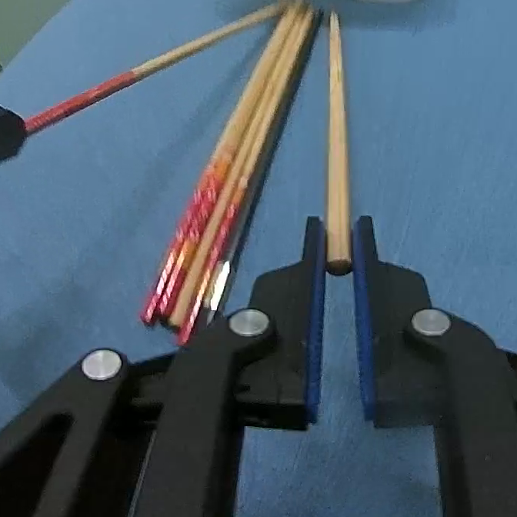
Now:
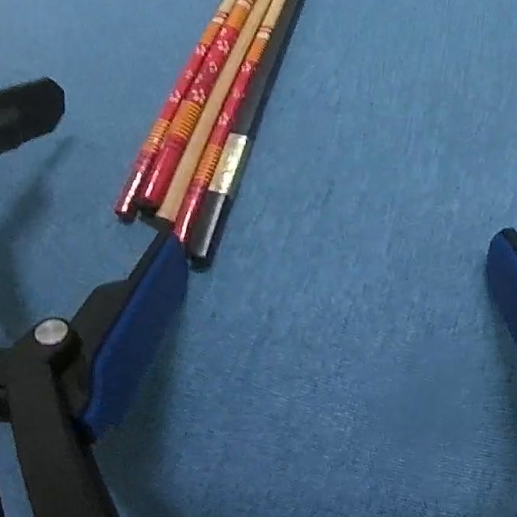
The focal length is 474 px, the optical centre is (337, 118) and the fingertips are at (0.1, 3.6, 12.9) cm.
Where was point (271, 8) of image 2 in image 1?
[249, 158]
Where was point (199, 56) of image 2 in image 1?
[195, 202]
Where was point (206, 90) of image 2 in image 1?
[200, 231]
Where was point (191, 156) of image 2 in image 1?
[191, 281]
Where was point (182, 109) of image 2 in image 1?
[184, 245]
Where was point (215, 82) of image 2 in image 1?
[206, 224]
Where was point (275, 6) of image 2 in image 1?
[253, 155]
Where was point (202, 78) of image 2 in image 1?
[197, 221]
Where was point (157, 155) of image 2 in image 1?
[169, 278]
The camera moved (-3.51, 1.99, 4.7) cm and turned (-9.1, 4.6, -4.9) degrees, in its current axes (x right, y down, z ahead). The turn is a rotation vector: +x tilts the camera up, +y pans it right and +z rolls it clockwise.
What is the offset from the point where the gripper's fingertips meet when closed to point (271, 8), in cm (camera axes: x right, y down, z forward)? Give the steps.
Same point in image 1: (249, 158)
Lens distortion: small
With the camera's turn undone = (249, 158) rotated by (9.1, -4.6, 4.9) degrees = (209, 73)
Disparity in y = 73 - 8 = 65 px
Pixels from centre = 73 - 118 = -45 px
Depth = (focal length * move down - pixels from centre * move ahead) / disparity = (474 * 1.99 - (-45) * 4.7) / 65 = (943.26 - (-211.5)) / 65 = 1154.76 / 65 = 17.8 cm
Right of the camera = (x - centre x) * depth / focal length = (271 - 337) * 17.8 / 474 = -2.5 cm
Down from the camera = (y - centre y) * depth / focal length = (8 - 118) * 17.8 / 474 = -4.1 cm
From the fingertips = (right, down, depth) - fingertips = (-2.5, -4.1, 17.8) - (0.1, 3.6, 12.9) = (-2.6, -7.7, 4.9) cm
Is that point where the fingertips would close? no
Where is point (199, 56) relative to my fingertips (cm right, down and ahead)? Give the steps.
Same point in image 1: (195, 202)
Lens distortion: too large to triangulate
Depth ~ 15.6 cm
Right of the camera ~ -4.7 cm
Down from the camera ~ -2.1 cm
From the fingertips = (right, down, depth) - fingertips = (-4.7, -2.1, 15.6) - (0.1, 3.6, 12.9) = (-4.8, -5.7, 2.7) cm
Is that point where the fingertips would close? no
